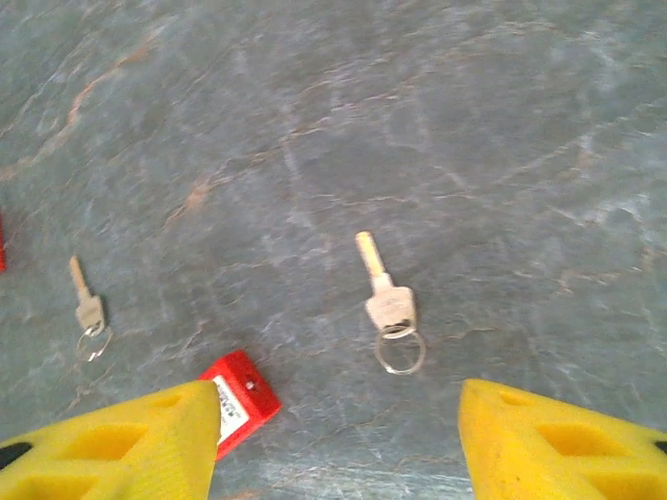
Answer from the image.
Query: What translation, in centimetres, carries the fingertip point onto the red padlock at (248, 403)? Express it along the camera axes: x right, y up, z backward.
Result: -4.4, -4.2, -10.6
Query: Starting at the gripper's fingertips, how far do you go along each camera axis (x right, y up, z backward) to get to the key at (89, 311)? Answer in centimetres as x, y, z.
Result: -15.8, -0.6, -16.2
